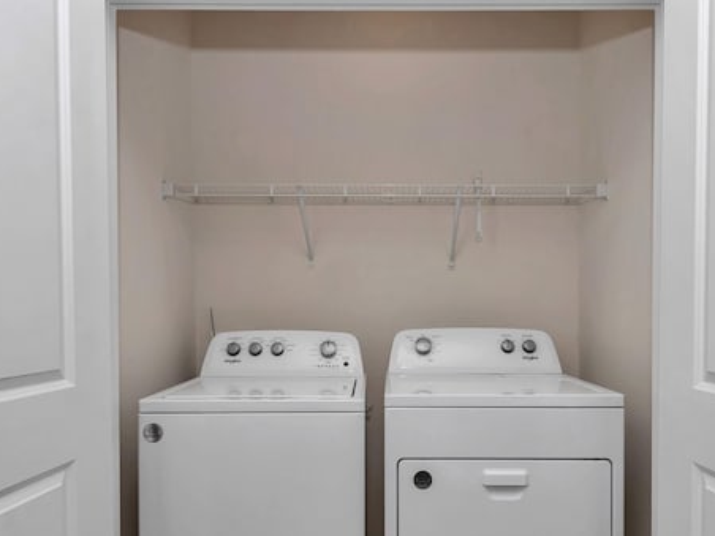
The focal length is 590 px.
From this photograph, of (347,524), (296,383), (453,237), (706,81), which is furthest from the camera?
(453,237)

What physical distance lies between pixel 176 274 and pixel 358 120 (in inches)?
40.8

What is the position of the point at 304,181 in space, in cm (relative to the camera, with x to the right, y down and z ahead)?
(-24, -39, 268)

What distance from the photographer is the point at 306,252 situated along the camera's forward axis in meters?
2.66

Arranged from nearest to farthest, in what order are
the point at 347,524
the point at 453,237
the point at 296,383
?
the point at 347,524 → the point at 296,383 → the point at 453,237

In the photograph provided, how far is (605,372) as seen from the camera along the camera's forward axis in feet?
7.60

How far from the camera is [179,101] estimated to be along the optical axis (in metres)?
2.58

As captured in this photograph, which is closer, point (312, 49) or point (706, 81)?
point (706, 81)

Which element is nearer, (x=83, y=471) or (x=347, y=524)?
(x=83, y=471)

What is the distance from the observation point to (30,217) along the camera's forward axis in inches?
46.2

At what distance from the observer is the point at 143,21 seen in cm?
227

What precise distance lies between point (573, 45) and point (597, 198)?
2.45 ft

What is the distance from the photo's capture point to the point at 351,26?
2.67 metres

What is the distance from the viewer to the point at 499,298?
2.62 m

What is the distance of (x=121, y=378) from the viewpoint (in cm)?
200

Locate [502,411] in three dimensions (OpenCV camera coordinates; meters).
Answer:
(0.44, 0.44, 1.77)

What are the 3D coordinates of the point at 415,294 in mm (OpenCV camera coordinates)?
(264, 122, 2646)

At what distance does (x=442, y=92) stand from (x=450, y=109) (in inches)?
3.4

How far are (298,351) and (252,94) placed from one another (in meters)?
1.20

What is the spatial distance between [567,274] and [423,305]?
665 mm

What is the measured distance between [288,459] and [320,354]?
1.90 ft

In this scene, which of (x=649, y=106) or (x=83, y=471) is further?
(x=649, y=106)

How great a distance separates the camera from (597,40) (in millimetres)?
2393
